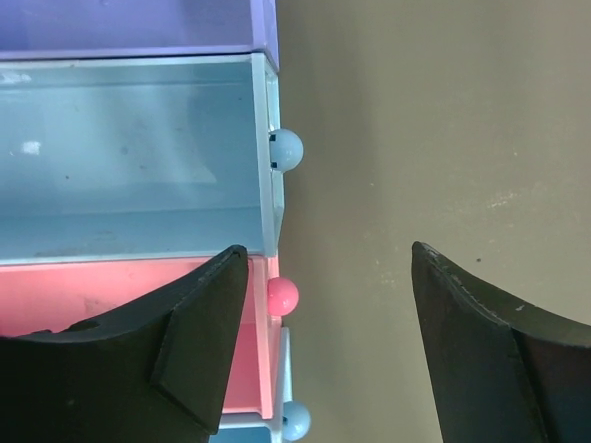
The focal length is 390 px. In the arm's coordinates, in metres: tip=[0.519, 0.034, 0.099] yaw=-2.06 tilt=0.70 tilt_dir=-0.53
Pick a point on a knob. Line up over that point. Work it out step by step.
Knob: at (294, 421)
Going straight down, the gripper lands at: (324, 215)
Gap right in the picture ~ -0.015 m
Gap up in the picture ~ -0.087 m
Picture right, in the arm's axes = (cos(yaw), sin(yaw)) = (cos(-2.06), sin(-2.06)) = (-0.470, -0.883)
Picture up, in the arm's axes = (-sin(yaw), cos(yaw)) = (0.883, -0.470)
Move = gap right * picture right + gap up * picture up = -0.015 * (-0.470, -0.883) + (-0.087) * (0.883, -0.470) = (-0.070, 0.054) m
Goal = tip + move = (0.519, 0.034) + (-0.070, 0.054) = (0.449, 0.088) m
Distance to move = sqrt((-0.070)**2 + 0.054**2) = 0.088 m
Lined up already (within 0.02 m)? 0.088 >= 0.02, so no
